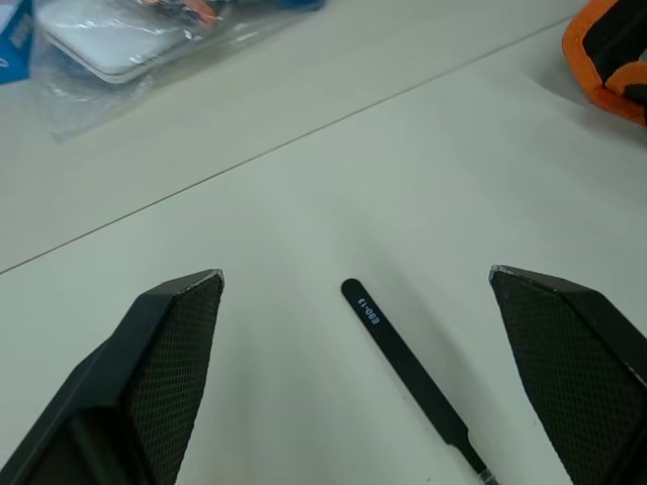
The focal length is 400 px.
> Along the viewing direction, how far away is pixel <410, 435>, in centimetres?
14.1 centimetres.
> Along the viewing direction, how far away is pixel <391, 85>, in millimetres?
257 millimetres.
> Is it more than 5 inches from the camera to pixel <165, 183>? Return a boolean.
True
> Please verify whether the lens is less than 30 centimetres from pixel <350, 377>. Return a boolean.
True
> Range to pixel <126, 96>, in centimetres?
28.1 centimetres.
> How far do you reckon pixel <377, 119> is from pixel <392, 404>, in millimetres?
163 millimetres.
